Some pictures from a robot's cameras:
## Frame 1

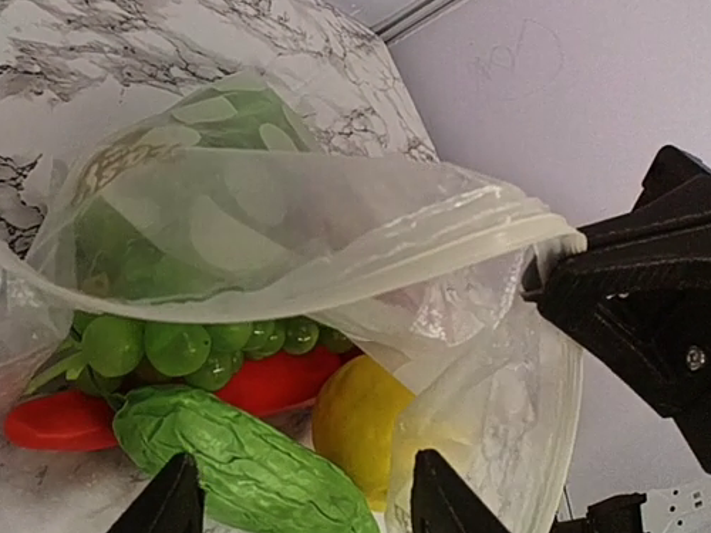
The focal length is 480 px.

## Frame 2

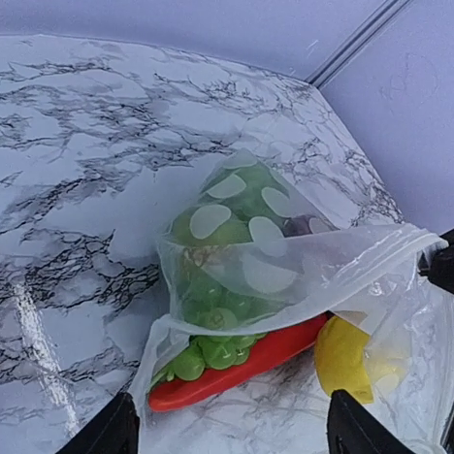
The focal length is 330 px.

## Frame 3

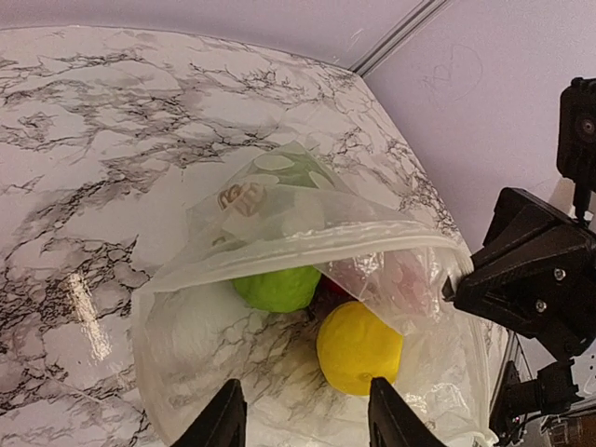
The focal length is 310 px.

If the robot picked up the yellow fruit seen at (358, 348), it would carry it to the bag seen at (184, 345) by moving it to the left in the frame.
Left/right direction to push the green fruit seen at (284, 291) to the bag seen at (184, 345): left.
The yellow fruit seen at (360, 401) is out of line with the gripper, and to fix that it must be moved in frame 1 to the left.
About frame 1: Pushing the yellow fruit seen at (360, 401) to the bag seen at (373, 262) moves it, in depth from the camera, closer
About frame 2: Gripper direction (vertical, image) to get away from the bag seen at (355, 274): down.
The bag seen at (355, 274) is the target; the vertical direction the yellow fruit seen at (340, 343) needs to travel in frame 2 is up.
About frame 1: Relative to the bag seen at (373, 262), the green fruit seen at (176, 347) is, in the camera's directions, 0.052 m left, 0.030 m down and 0.047 m forward.
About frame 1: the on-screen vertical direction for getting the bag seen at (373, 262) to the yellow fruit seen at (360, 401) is down
